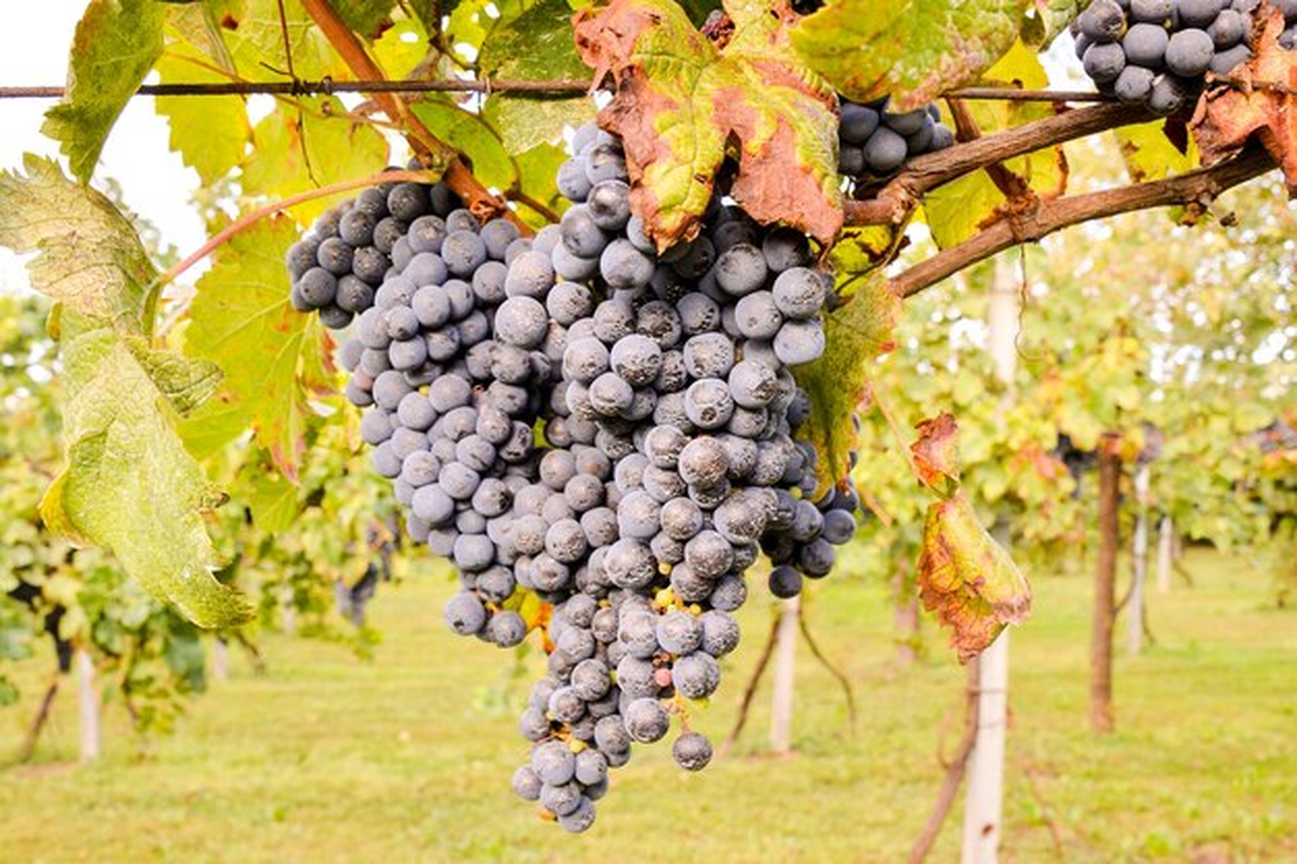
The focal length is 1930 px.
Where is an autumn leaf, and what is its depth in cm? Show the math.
Location: (962, 552)
Opposite edges: (927, 421), (987, 645)
Size in the image = √((987 − 927)² + (645 − 421)²) = 232 px
Physical size ≈ 8.0 cm
Distance = focal length × physical size / size in the image = 1930 × 8.0 / 232 = 66.6 cm
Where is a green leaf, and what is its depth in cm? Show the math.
Location: (137, 479)
Opposite edges: (67, 318), (204, 624)
Size in the image = √((204 − 67)² + (624 − 318)²) = 335 px
Physical size ≈ 10.7 cm
Distance = focal length × physical size / size in the image = 1930 × 10.7 / 335 = 61.6 cm
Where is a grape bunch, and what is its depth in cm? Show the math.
Location: (593, 444)
Opposite edges: (574, 139), (693, 767)
Size in the image = √((693 − 574)² + (767 − 139)²) = 639 px
Physical size ≈ 21.2 cm
Distance = focal length × physical size / size in the image = 1930 × 21.2 / 639 = 64.0 cm
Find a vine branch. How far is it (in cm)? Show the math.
Location: (1082, 212)
Opposite edges: (891, 282), (1269, 158)
Size in the image = √((1269 − 891)² + (282 − 158)²) = 398 px
Physical size ≈ 13.9 cm
Distance = focal length × physical size / size in the image = 1930 × 13.9 / 398 = 67.4 cm
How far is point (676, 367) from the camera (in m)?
0.602
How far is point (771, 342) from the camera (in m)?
0.597
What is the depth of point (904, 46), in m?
0.577
